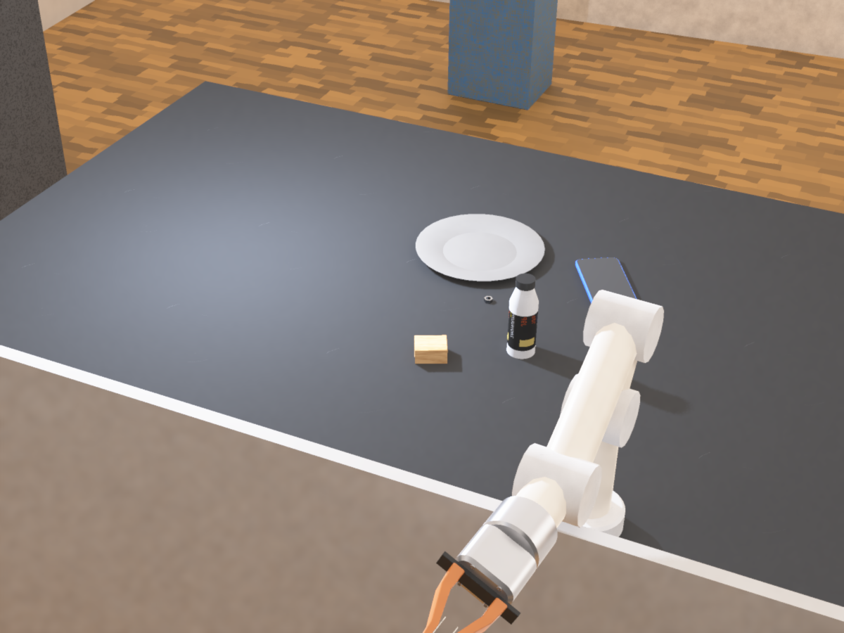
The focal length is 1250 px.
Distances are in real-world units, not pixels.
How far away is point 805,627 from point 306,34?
447.9cm

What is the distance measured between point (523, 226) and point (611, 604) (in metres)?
0.984

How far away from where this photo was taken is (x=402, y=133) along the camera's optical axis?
103.15 inches

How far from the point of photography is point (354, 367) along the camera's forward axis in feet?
6.380

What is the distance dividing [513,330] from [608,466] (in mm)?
415

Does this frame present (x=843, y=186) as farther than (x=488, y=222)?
Yes

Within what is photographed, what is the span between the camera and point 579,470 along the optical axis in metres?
1.362

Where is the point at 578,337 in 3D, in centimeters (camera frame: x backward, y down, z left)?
(-201.6, 3.4, -25.2)

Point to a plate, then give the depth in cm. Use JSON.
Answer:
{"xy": [480, 247], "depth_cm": 223.7}

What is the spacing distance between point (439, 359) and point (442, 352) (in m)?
0.014

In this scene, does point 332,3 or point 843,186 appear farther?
point 332,3

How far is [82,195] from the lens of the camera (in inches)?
94.01

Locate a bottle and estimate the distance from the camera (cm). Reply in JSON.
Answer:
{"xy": [522, 318], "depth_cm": 192.4}

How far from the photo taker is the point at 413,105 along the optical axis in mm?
4842

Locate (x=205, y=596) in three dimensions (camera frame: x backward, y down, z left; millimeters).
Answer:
(-1752, 391, 302)

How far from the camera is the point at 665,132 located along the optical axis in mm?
4666

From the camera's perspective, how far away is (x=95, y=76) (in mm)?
5037

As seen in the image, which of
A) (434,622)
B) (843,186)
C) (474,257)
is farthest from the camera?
(843,186)

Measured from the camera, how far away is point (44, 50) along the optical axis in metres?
3.686
